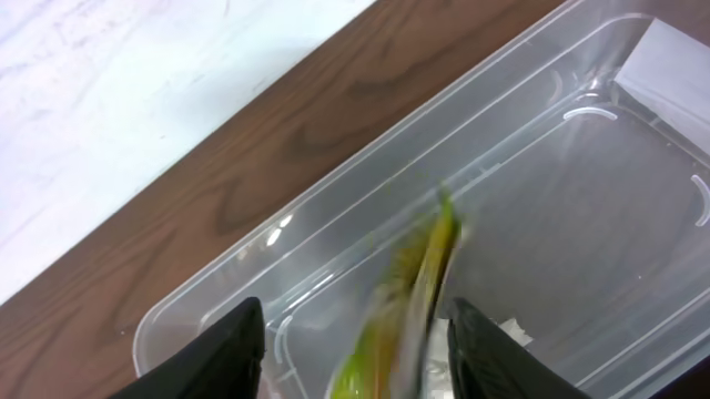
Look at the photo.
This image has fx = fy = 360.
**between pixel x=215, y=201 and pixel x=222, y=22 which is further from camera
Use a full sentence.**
Between pixel x=215, y=201 and pixel x=222, y=22, the more distant from the lens is pixel x=215, y=201.

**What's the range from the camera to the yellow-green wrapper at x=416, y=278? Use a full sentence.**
The photo places the yellow-green wrapper at x=416, y=278 at a depth of 23.7 centimetres.

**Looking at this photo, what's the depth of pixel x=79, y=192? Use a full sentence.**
Relative to the camera, pixel x=79, y=192 sits at a depth of 30.6 centimetres.

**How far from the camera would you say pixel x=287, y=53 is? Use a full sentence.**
The photo places pixel x=287, y=53 at a depth of 33.2 centimetres.

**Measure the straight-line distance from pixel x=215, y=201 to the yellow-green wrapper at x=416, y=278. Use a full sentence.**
The distance from pixel x=215, y=201 to the yellow-green wrapper at x=416, y=278 is 18.9 centimetres.

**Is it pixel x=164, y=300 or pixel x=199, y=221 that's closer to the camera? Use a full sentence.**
Of pixel x=199, y=221 and pixel x=164, y=300, the one nearer the lens is pixel x=164, y=300.

